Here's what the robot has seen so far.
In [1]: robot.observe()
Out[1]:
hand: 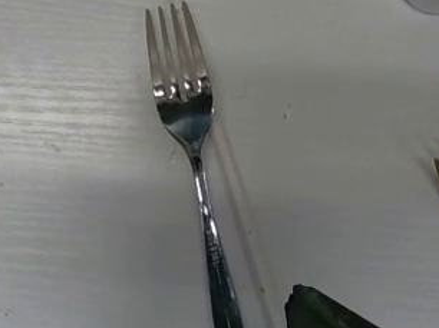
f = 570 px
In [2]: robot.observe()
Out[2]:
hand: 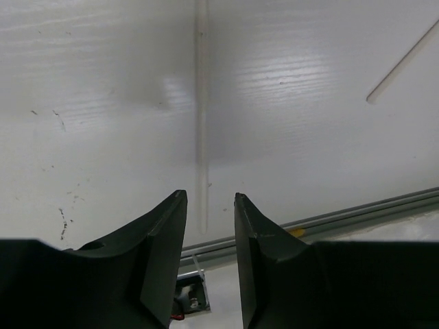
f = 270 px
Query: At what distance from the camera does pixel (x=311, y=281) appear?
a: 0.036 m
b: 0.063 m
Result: a: 0.036 m
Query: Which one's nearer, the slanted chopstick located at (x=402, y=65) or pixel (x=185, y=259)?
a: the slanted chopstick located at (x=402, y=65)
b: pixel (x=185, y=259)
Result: a: the slanted chopstick located at (x=402, y=65)
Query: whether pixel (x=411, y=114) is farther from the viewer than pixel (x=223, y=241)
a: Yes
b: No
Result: b: No
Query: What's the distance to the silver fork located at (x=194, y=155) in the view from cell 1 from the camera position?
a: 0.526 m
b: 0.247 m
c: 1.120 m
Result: b: 0.247 m
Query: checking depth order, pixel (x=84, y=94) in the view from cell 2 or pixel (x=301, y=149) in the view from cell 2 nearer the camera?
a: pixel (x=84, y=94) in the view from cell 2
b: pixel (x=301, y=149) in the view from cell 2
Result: a: pixel (x=84, y=94) in the view from cell 2
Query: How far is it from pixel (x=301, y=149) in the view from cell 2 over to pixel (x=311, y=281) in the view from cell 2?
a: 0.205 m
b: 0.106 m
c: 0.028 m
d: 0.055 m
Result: a: 0.205 m
